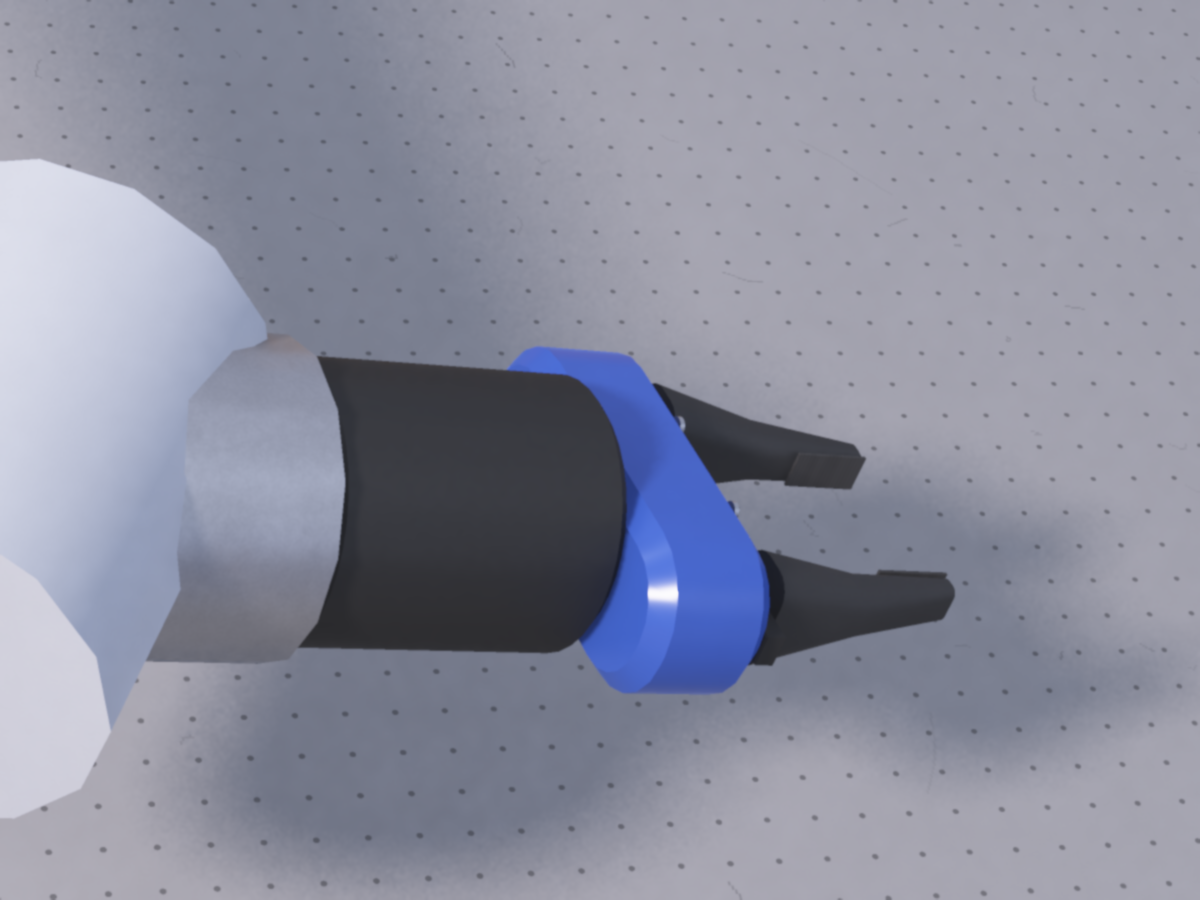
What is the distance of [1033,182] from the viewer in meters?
1.115

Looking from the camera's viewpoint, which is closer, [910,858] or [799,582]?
[799,582]

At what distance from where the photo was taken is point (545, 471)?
72.1cm

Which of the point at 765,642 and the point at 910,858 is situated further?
the point at 910,858

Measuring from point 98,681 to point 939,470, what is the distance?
424mm

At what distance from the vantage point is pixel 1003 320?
3.475ft

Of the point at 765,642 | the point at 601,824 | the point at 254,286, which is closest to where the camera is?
the point at 765,642

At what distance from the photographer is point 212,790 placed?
85.5 cm

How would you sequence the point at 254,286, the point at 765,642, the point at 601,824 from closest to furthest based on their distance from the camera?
1. the point at 765,642
2. the point at 601,824
3. the point at 254,286

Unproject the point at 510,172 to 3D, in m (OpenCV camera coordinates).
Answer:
(-0.031, -0.095, 1.061)

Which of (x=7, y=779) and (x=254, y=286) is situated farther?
(x=254, y=286)

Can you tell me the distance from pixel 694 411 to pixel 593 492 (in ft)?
0.261

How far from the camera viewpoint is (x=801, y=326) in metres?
1.036

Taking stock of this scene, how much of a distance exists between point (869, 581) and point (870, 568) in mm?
192

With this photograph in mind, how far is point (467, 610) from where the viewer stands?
2.363 feet

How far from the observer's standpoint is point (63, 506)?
63.3cm

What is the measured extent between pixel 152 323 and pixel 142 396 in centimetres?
2.0

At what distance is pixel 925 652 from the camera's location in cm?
94.4

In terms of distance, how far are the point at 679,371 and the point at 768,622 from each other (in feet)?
0.892

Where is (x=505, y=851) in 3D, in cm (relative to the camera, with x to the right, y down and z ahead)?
(-2.6, 11.1, 86.0)

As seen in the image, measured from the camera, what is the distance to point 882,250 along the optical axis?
1.072 m

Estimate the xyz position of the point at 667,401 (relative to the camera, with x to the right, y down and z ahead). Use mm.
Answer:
(17, -12, 797)

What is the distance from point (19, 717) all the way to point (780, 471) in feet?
0.797
